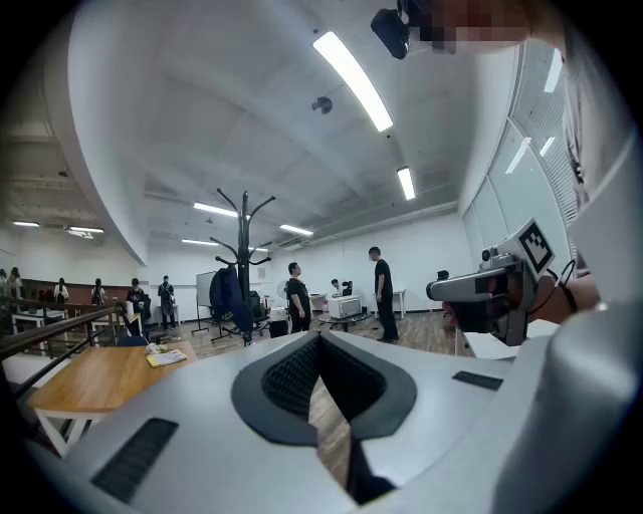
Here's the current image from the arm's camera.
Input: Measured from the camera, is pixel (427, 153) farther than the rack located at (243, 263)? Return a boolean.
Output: true
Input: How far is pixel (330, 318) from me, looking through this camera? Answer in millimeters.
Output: roughly 2035 mm
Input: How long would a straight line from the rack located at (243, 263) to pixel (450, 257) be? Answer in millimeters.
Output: roughly 4783 mm
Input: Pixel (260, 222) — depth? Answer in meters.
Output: roughly 5.007 m
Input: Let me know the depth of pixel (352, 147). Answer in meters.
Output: roughly 2.657 m
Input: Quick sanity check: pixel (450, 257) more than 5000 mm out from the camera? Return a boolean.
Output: false
